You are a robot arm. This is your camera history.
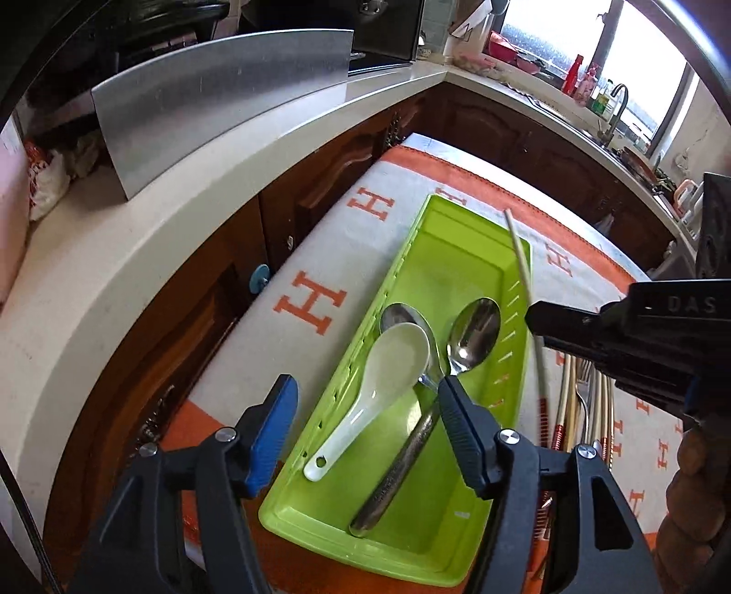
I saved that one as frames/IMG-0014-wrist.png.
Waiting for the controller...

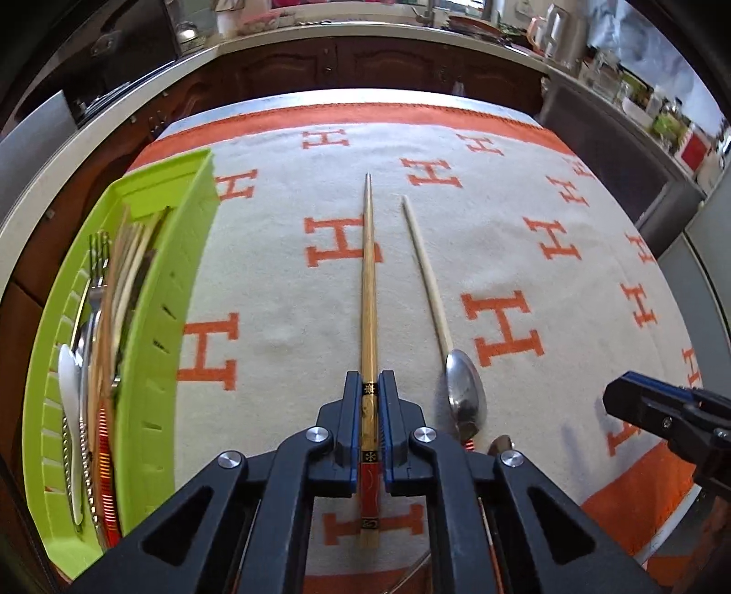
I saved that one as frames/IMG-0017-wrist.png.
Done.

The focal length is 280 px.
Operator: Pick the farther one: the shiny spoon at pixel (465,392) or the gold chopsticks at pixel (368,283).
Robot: The gold chopsticks
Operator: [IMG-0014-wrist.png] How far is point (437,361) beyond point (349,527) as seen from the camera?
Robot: 7.0 cm
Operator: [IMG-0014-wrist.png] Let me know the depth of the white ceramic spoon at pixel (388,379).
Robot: 18.5 cm
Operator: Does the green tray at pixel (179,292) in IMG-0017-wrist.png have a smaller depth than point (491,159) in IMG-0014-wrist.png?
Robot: Yes
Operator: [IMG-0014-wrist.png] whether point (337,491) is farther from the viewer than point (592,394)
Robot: No
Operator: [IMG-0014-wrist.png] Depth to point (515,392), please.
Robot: 16.3 cm
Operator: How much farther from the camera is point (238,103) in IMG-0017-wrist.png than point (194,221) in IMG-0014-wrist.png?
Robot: 18.9 cm
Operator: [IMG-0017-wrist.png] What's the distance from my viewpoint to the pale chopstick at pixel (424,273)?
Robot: 16.7 cm
